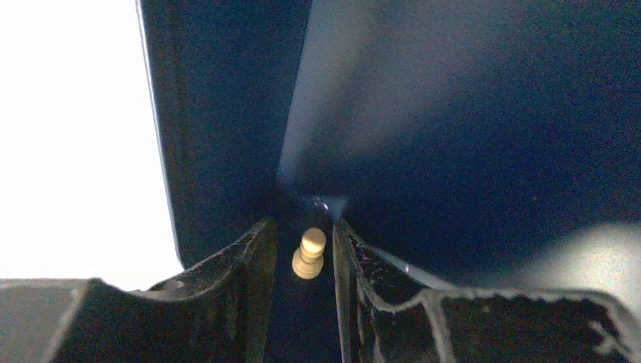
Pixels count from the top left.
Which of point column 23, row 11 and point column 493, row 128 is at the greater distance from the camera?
point column 23, row 11
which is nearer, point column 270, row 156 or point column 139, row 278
point column 270, row 156
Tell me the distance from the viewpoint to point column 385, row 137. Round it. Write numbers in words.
eleven centimetres
